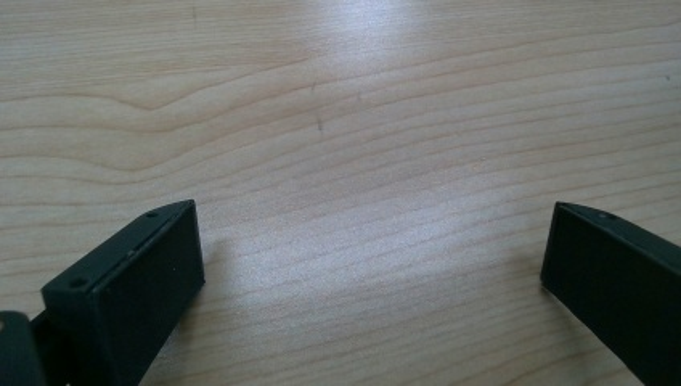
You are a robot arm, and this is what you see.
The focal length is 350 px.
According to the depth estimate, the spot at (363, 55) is 5.4 inches from the camera.
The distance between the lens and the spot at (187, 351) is 3.6 inches.
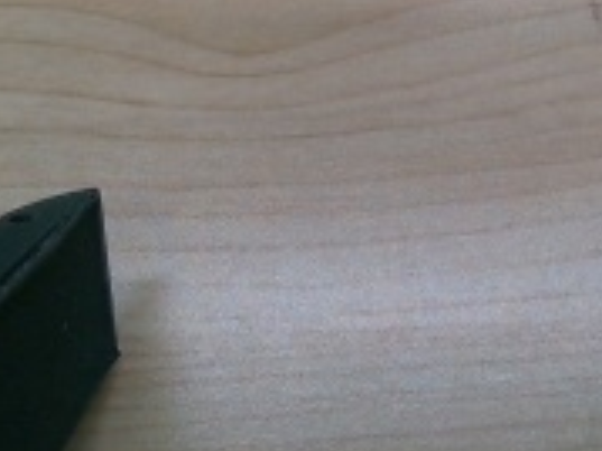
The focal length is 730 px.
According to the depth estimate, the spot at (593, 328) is 4.0 inches from the camera.
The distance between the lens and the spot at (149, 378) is 4.1 inches.
